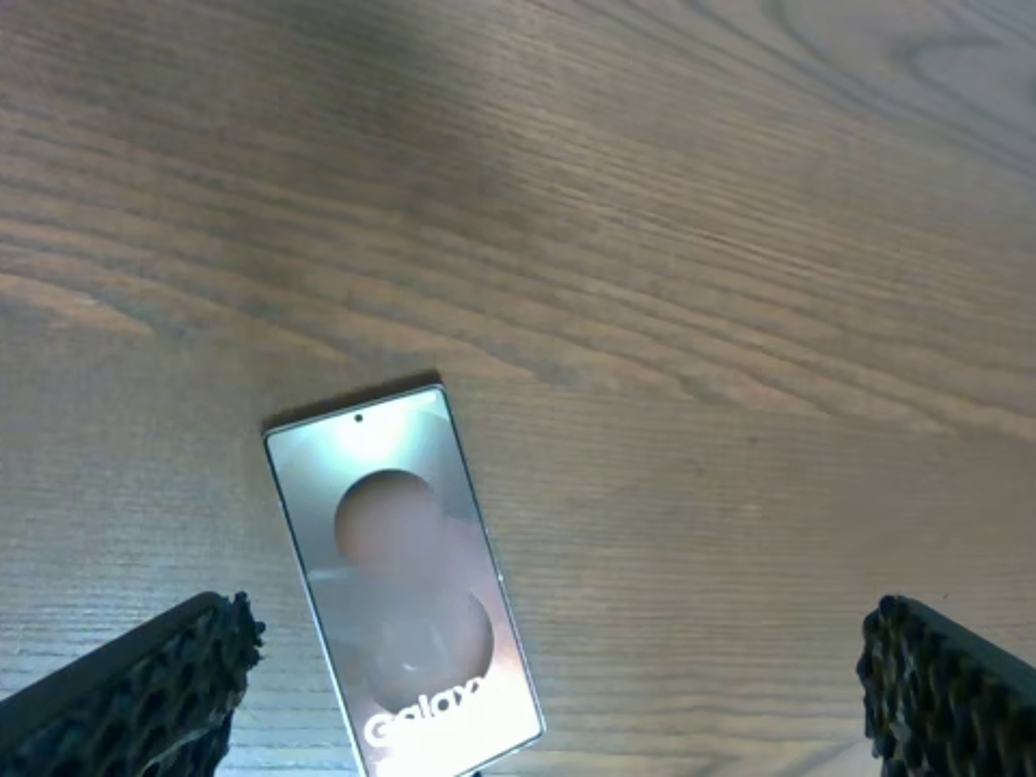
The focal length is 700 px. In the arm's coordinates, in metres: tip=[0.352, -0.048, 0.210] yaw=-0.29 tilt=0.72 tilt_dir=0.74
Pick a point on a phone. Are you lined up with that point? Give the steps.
Phone: pixel (378, 503)
Going straight down, the gripper lands at: (347, 538)
Offset right in the image ≈ 0.012 m
Offset up in the image ≈ 0.013 m
Image right, in the arm's axes = (cos(yaw), sin(yaw)) = (cos(-0.29), sin(-0.29)) = (0.958, -0.286)
Image up, in the arm's axes = (-sin(yaw), cos(yaw)) = (0.286, 0.958)
Move = offset right × image right + offset up × image up = 0.012 × (0.958, -0.286) + 0.013 × (0.286, 0.958) = (0.015, 0.009) m
Goal = tip + move = (0.352, -0.048) + (0.015, 0.009) = (0.367, -0.039) m
Distance to move = √(0.015² + 0.009²) = 0.017 m
Lined up (within 0.02 m)? 0.017 < 0.02, so yes
